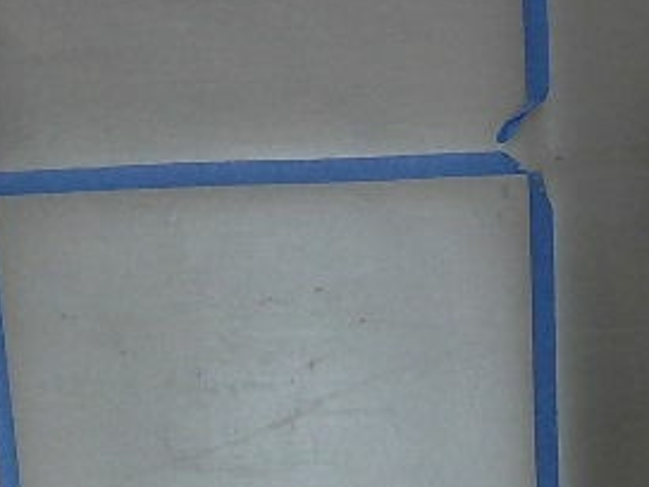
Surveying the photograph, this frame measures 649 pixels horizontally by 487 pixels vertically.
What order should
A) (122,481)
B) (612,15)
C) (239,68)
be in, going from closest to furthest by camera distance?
(612,15), (239,68), (122,481)

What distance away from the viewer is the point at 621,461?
46.4 cm

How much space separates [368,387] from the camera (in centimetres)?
48.1

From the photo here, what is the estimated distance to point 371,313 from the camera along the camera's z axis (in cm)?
47.7

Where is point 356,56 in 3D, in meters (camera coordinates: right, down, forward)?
(0.014, -0.077, 0.465)

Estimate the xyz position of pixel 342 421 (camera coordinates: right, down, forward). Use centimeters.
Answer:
(0.8, 7.8, 48.5)

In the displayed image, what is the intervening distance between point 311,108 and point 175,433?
155 millimetres

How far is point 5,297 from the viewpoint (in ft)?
1.659

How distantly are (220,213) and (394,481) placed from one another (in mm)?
139

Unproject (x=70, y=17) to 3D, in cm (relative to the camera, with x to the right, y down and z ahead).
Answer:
(-10.4, -9.3, 48.6)

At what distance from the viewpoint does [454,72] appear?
18.06 inches

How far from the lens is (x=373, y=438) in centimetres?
48.3

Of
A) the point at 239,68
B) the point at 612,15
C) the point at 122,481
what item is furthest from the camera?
the point at 122,481

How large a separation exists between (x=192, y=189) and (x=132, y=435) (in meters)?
0.113

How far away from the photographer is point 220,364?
0.492 metres

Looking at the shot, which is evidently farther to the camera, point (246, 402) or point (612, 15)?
point (246, 402)

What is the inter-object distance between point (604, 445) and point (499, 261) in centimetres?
9.3

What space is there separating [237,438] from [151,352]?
0.174 feet

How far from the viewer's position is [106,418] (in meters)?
0.504

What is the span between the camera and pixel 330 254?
0.477 m

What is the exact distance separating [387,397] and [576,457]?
0.284 feet

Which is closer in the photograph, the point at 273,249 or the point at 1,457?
the point at 273,249
